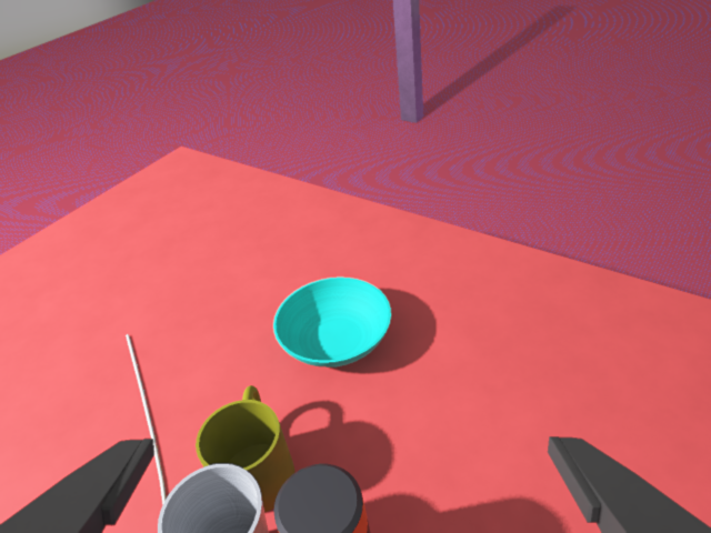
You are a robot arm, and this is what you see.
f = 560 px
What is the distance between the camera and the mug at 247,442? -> 581 mm, roughly.
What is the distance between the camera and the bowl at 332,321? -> 713 mm, roughly.
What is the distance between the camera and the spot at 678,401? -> 574 mm, roughly.
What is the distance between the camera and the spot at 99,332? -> 753 mm, roughly.
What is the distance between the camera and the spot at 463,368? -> 638 mm, roughly.
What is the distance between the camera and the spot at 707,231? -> 1841 mm, roughly.
